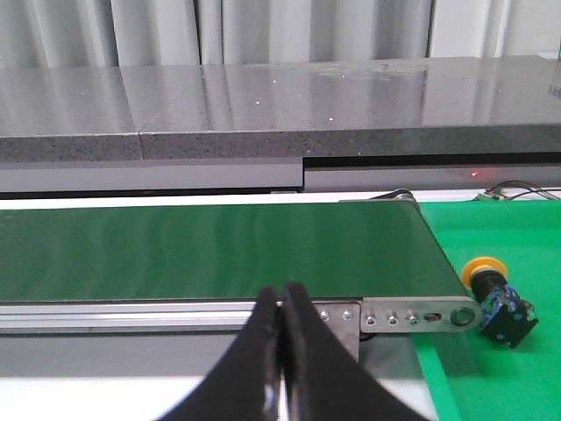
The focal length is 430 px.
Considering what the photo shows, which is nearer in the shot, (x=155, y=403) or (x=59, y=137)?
(x=155, y=403)

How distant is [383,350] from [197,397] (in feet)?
1.037

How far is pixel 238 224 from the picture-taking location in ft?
1.331

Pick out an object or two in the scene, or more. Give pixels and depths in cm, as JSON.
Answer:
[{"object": "button", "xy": [495, 299], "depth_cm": 34.3}, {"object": "green mat", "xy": [500, 369], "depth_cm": 32.4}]

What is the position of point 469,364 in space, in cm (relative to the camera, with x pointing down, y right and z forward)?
(12.4, 14.1, 32.9)

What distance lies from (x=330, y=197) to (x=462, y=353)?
12.03 inches

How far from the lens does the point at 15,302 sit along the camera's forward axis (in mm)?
320

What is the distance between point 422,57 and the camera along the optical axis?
108.5 centimetres

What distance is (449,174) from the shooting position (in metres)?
0.607

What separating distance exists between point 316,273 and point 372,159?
1.045 feet

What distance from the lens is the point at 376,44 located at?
1083mm

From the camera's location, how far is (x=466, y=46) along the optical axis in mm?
1059

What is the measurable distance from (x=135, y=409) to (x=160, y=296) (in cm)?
8.5

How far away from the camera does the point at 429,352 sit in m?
0.303

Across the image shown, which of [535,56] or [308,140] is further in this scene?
[535,56]

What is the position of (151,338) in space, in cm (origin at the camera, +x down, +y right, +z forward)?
(12.2, -11.8, 38.5)

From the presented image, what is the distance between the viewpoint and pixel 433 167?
60.6 centimetres

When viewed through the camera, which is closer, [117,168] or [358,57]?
[117,168]
